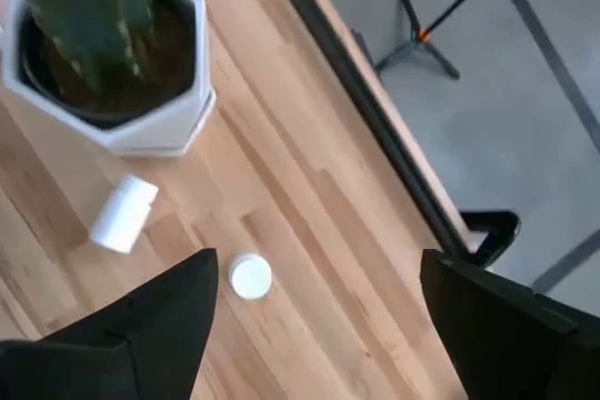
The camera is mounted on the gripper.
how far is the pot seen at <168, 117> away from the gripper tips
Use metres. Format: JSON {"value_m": 0.204}
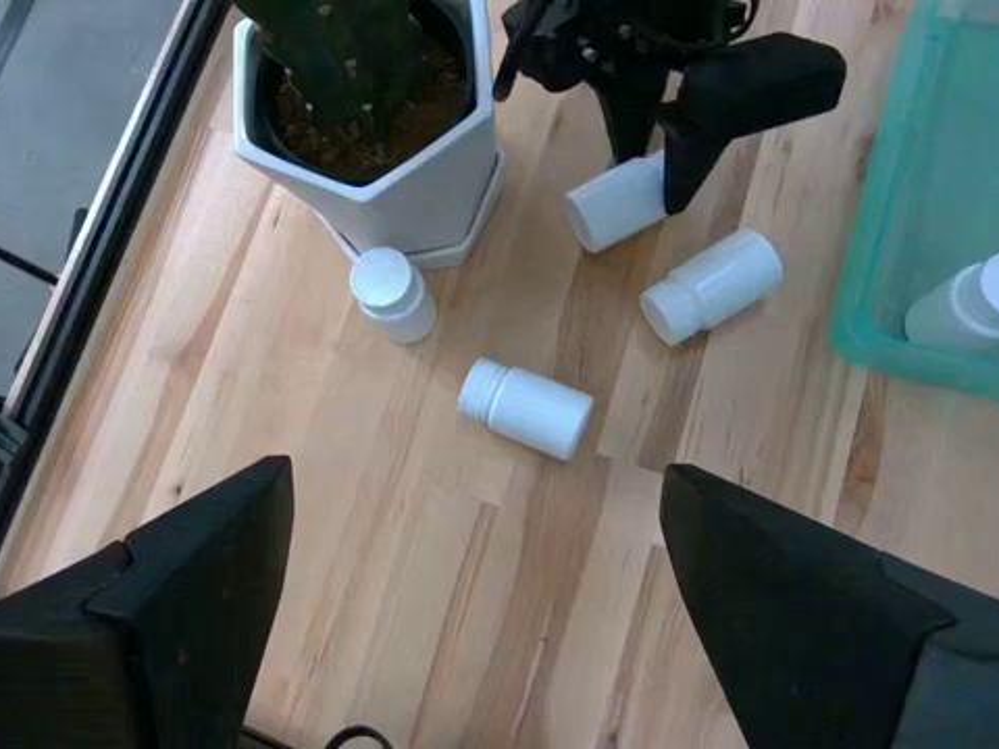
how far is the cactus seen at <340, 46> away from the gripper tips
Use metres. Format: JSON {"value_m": 0.238}
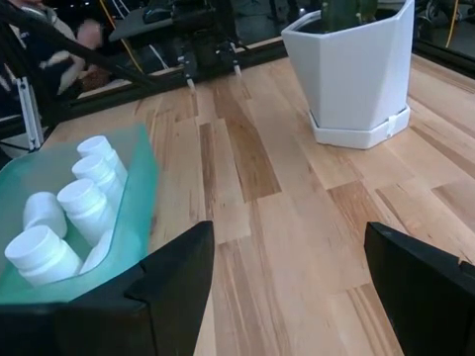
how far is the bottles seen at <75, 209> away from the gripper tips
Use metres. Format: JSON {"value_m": 0.277}
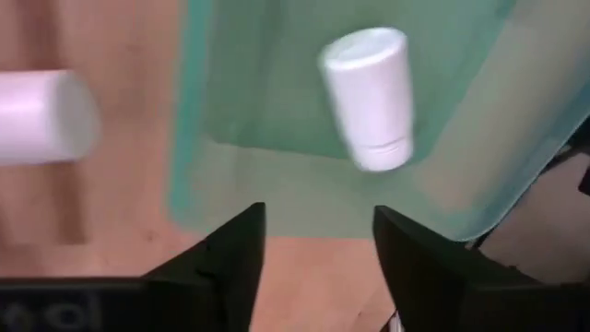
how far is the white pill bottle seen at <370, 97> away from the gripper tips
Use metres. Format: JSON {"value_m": 0.083}
